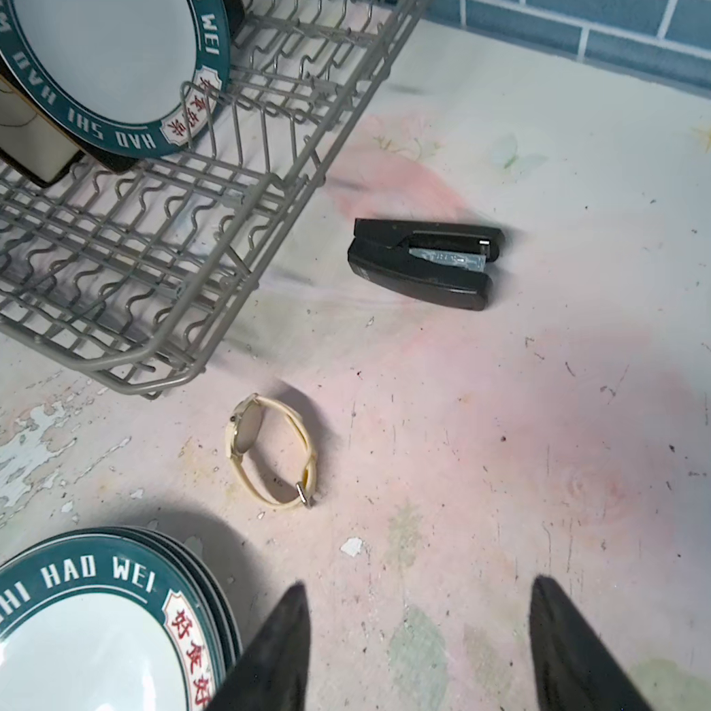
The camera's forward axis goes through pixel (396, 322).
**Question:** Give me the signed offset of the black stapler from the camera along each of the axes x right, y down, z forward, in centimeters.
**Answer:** (1.0, -4.7, 30.8)

